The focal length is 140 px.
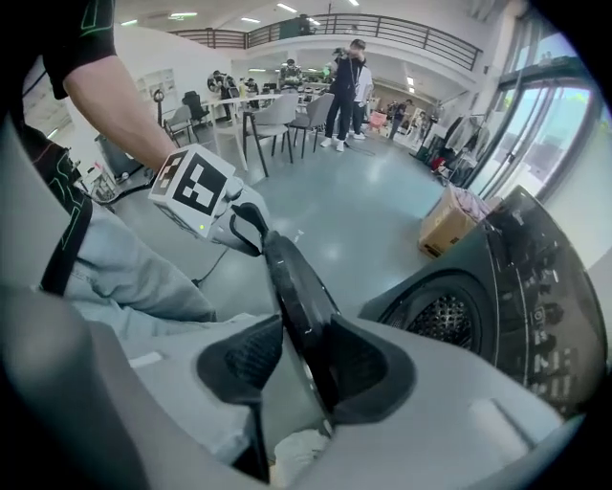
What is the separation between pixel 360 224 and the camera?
1.14 meters

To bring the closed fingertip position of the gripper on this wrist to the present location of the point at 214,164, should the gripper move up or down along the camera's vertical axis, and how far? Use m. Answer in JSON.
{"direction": "up", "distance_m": 0.141}

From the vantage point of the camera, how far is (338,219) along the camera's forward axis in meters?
1.14

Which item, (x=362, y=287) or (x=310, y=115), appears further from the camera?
(x=310, y=115)

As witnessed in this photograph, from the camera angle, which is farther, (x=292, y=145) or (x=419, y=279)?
(x=292, y=145)

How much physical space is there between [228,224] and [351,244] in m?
0.92

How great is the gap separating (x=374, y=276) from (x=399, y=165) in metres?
2.31

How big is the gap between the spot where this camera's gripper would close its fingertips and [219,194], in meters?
0.15

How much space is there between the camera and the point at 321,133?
2.33 metres

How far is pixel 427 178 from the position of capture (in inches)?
79.04

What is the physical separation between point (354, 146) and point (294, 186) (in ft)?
5.82

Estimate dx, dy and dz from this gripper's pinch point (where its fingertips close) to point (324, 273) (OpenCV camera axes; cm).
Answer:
(10.8, 11.4, 76.8)

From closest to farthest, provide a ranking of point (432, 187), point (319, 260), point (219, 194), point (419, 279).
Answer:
point (219, 194) → point (419, 279) → point (319, 260) → point (432, 187)

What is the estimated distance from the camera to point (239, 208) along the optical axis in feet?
0.70

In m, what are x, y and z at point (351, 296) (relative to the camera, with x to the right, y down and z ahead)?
(0.254, 0.295, 0.808)

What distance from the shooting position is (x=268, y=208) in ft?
3.72

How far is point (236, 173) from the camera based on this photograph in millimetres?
1397

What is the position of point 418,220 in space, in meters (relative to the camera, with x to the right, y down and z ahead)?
(1.135, -0.263, 1.271)

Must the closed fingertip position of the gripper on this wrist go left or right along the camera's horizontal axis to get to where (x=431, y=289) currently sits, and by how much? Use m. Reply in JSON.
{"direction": "right", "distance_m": 0.362}

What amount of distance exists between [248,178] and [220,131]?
0.64 metres

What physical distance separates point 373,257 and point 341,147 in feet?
6.34

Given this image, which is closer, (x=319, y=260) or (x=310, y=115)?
(x=319, y=260)

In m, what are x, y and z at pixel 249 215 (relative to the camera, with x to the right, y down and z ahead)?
(-0.105, -0.054, 0.245)

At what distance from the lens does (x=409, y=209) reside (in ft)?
4.46

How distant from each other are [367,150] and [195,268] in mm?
2959

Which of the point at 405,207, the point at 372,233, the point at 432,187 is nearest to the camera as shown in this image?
the point at 372,233

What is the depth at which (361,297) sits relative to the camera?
2.654 ft
